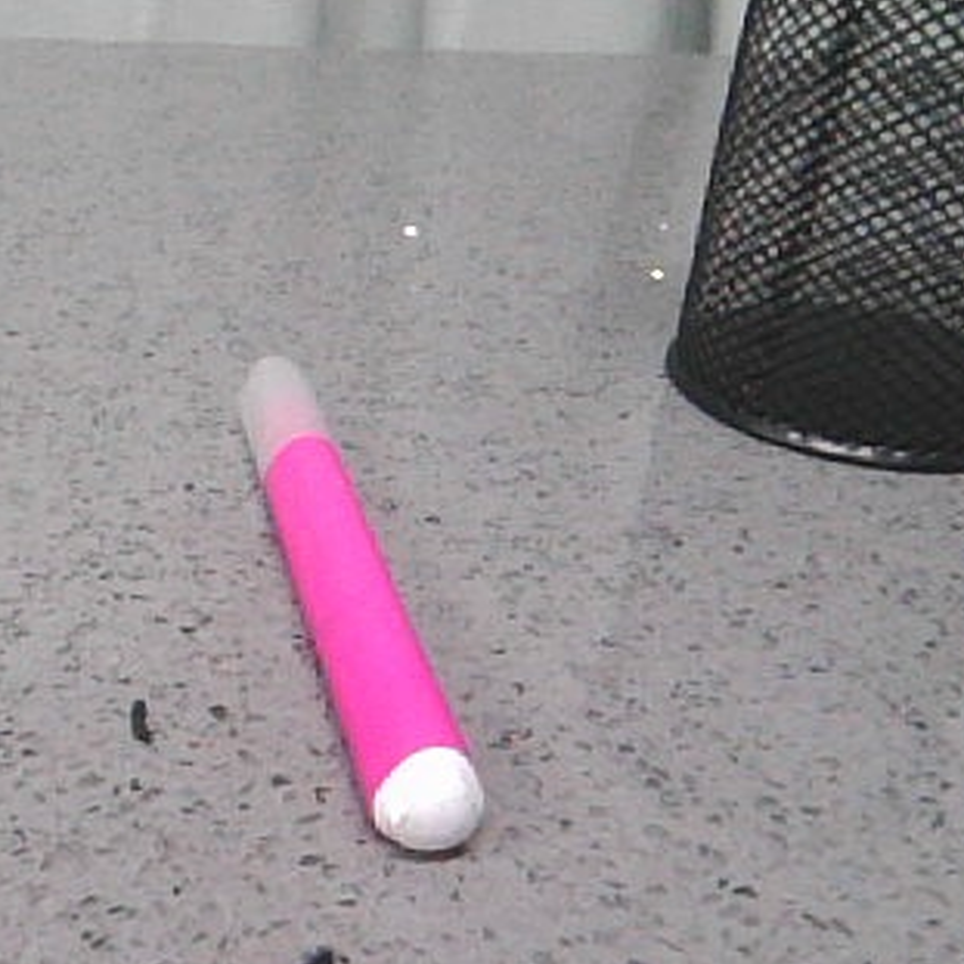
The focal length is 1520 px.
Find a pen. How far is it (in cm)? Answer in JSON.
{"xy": [358, 605], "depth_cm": 22.9}
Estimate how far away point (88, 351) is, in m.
0.334
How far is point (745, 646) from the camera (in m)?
0.249
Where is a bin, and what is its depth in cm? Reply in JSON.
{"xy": [915, 221], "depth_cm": 28.4}
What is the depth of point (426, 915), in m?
0.193
